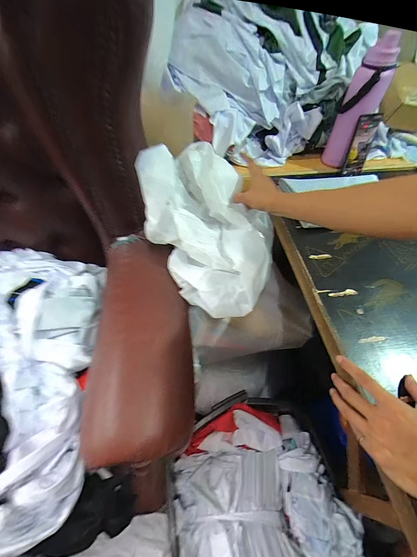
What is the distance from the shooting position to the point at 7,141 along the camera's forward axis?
18.01 inches

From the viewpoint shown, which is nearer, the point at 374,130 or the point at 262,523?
the point at 262,523

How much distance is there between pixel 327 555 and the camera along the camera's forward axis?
0.514m

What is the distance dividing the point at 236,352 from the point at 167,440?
351 mm

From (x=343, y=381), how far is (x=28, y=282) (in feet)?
2.384

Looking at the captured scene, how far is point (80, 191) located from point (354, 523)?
3.192ft

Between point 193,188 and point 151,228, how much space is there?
0.609 ft

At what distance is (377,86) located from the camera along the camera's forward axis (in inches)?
23.08

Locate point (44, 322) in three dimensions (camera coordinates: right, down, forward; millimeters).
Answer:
(-374, 100, 514)

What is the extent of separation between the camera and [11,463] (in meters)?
0.392

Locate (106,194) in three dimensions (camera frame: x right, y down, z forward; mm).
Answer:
(-220, -182, 488)

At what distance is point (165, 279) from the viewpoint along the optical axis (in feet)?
1.764

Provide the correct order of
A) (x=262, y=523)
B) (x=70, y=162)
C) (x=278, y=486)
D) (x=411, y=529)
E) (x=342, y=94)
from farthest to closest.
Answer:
1. (x=342, y=94)
2. (x=278, y=486)
3. (x=262, y=523)
4. (x=70, y=162)
5. (x=411, y=529)

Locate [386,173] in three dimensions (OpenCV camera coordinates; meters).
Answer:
(0.586, -0.344, 0.743)

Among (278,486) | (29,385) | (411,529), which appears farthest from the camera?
(278,486)

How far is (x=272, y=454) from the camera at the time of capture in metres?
0.649

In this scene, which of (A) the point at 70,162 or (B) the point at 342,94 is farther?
(B) the point at 342,94

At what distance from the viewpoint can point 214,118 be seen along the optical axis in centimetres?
64.4

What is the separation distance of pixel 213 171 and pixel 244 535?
2.762 ft

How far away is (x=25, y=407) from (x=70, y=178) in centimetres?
47.9

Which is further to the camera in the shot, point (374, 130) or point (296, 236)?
point (374, 130)

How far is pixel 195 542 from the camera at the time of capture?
53.4 cm

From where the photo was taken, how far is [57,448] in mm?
434
